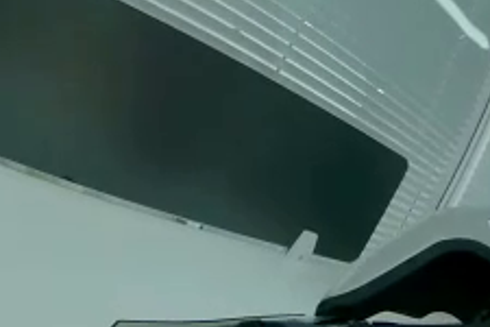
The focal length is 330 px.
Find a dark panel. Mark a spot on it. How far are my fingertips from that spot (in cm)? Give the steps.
Where the fingertips would meet: pixel (285, 315), depth ≈ 11.0 cm
Dark panel: pixel (155, 125), depth ≈ 40.2 cm
Forward = object depth − fingertip depth = 40.2 − 11.0 = 29.2 cm
Right of the fingertips ≈ -14.3 cm
Down from the fingertips ≈ -10.3 cm
Total distance = √(forward² + right² + down²) = √(29.2² + (-14.3)² + (-10.3)²) = 34.1 cm
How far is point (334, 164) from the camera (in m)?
0.525
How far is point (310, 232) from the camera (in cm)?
55.4
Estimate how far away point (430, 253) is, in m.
0.152
